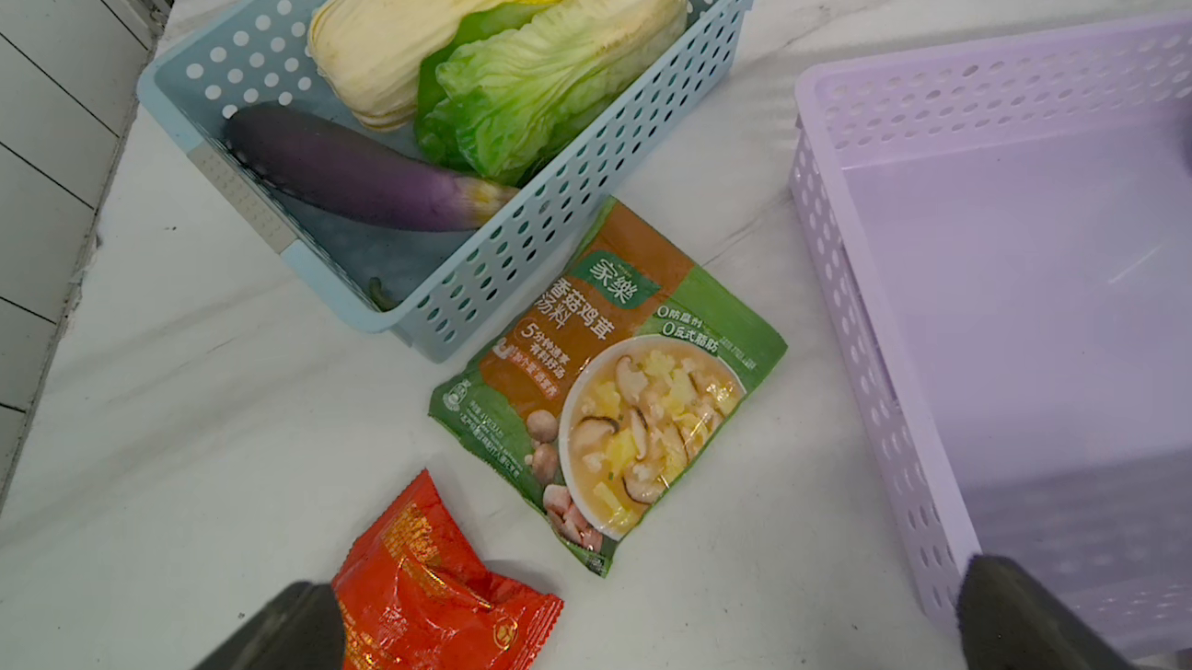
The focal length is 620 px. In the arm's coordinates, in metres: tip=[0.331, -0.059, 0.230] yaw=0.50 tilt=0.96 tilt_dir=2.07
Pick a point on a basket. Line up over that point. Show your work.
Basket: at (1163, 380)
Spot straight below the gripper: (612, 604)
Offset right in the picture ≈ 0.289 m
Offset up in the picture ≈ 0.096 m
Picture right, in the arm's axes = (cos(yaw), sin(yaw)) = (cos(0.50), sin(0.50)) = (0.878, 0.479)
Picture up, in the arm's axes = (-sin(yaw), cos(yaw)) = (-0.479, 0.878)
Move = offset right · picture right + offset up · picture up = 0.289 · (0.878, 0.479) + 0.096 · (-0.479, 0.878) = (0.208, 0.223) m
New position = tip + move = (0.331, -0.059) + (0.208, 0.223) = (0.539, 0.164) m
Length of the move = √(0.208² + 0.223²) = 0.305 m
Already lined up (within 0.02 m)? 0.305 ≥ 0.02, so no
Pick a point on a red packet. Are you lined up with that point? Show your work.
Red packet: at (445, 626)
Spot straight below the gripper: (612, 604)
Offset right in the picture ≈ -0.072 m
Offset up in the picture ≈ -0.009 m
Picture right, in the arm's axes = (cos(yaw), sin(yaw)) = (cos(0.50), sin(0.50)) = (0.878, 0.479)
Picture up, in the arm's axes = (-sin(yaw), cos(yaw)) = (-0.479, 0.878)
Move = offset right · picture right + offset up · picture up = -0.072 · (0.878, 0.479) + (-0.009) · (-0.479, 0.878) = (-0.059, -0.042) m
New position = tip + move = (0.331, -0.059) + (-0.059, -0.042) = (0.272, -0.101) m
Length of the move = √((-0.059)² + (-0.042)²) = 0.072 m
Lined up (within 0.02 m)? 0.072 ≥ 0.02, so no
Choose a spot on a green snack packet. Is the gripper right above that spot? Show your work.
Green snack packet: at (617, 376)
Spot straight below the gripper: (612, 604)
Offset right in the picture ≈ 0.003 m
Offset up in the picture ≈ 0.097 m
Picture right, in the arm's axes = (cos(yaw), sin(yaw)) = (cos(0.50), sin(0.50)) = (0.878, 0.479)
Picture up, in the arm's axes = (-sin(yaw), cos(yaw)) = (-0.479, 0.878)
Move = offset right · picture right + offset up · picture up = 0.003 · (0.878, 0.479) + 0.097 · (-0.479, 0.878) = (-0.044, 0.087) m
New position = tip + move = (0.331, -0.059) + (-0.044, 0.087) = (0.287, 0.028) m
Length of the move = √((-0.044)² + 0.087²) = 0.097 m
Lined up (within 0.02 m)? 0.097 ≥ 0.02, so no
